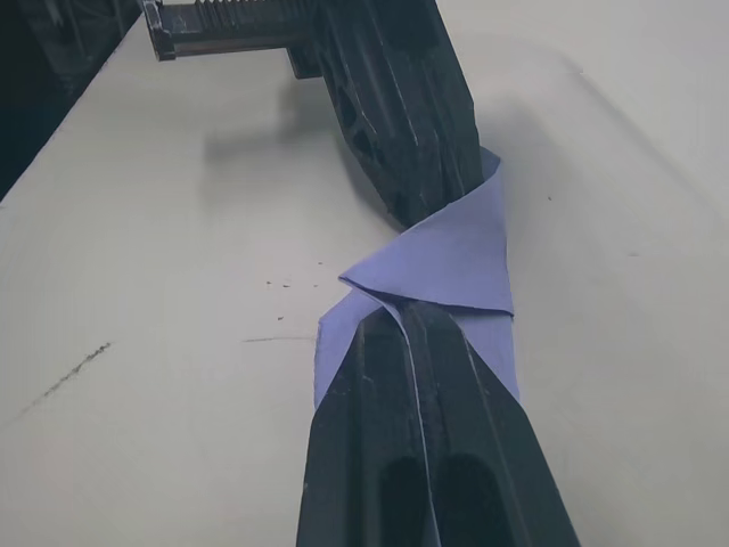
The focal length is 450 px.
The z-distance from the camera to the spot at pixel [615, 122] is 16 cm.
Out of the spot at pixel [524, 359] and the spot at pixel [247, 140], closest to the camera is the spot at pixel [524, 359].
In this photo, of the spot at pixel [109, 410] and the spot at pixel [285, 23], the one closer to the camera is the spot at pixel [109, 410].
